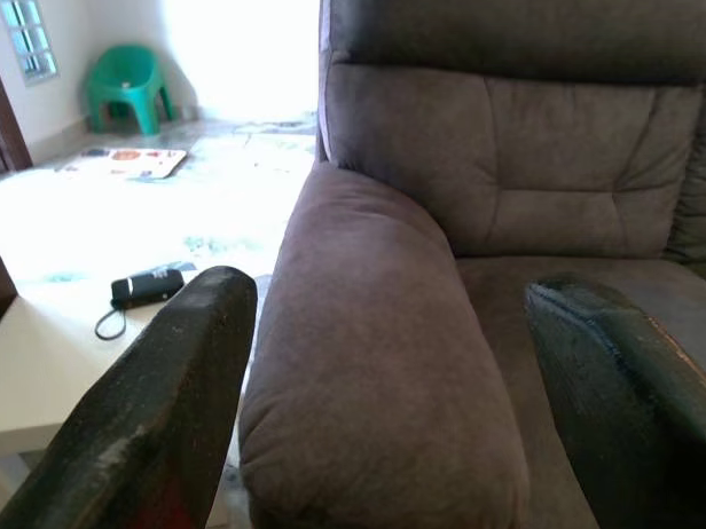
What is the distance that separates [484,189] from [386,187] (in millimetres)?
175

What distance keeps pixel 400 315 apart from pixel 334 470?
0.177 meters

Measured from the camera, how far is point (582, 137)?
830 millimetres

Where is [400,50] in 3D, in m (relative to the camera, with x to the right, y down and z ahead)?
(0.082, -0.367, 0.793)

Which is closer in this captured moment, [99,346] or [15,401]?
[15,401]

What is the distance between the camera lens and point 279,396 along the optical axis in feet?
1.341

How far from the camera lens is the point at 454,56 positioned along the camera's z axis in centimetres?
79.8

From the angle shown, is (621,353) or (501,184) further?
(501,184)

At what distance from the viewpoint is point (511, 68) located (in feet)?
2.658

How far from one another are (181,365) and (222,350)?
1.3 centimetres

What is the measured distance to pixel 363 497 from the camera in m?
0.368

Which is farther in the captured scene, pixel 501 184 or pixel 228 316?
pixel 501 184

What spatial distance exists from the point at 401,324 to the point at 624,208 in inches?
24.42

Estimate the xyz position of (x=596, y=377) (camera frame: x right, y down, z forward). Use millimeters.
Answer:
(37, 17, 70)

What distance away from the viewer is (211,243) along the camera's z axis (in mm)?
1693

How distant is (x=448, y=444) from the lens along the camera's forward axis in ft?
1.276

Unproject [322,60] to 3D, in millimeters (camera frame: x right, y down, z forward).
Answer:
(-55, -377, 854)

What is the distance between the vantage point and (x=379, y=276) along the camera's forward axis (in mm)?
546

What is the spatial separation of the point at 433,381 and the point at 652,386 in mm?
382

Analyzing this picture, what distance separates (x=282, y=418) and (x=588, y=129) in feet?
2.466

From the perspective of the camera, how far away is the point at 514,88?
32.25 inches

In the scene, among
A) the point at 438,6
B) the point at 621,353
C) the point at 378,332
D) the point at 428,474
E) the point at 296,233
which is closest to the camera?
the point at 621,353

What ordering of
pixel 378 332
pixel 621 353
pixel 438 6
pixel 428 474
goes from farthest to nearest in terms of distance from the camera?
pixel 438 6 > pixel 378 332 > pixel 428 474 > pixel 621 353
